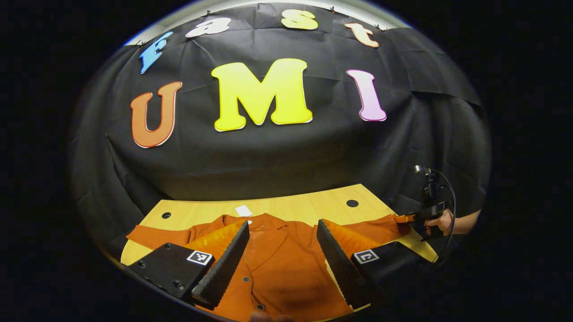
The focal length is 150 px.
Q1. distance from camera to the point at (x=177, y=112), in inches?
A1. Around 15.8 inches.

Q2. How much farther off is the small white tag @ (x=243, y=210) than the point at (x=361, y=218), in inches?
A2. By about 3.8 inches.

Q3. Please identify which of the wooden table @ (x=295, y=206) and the orange button-up garment @ (x=277, y=264) is nearest the camera.
A3. That would be the orange button-up garment.

Q4. Estimate the distance from the camera to the point at (x=336, y=124). [inches]
A4. Looks like 19.7 inches.

Q5. Depth to the point at (x=206, y=88), please. [inches]
A5. Roughly 15.5 inches.

Q6. Depth of the point at (x=250, y=130) from the viewer, in inches?
A6. I'd say 18.6 inches.

Q7. What's the z-distance of the point at (x=194, y=146) from the camera, in inches?
A7. Close to 18.2 inches.

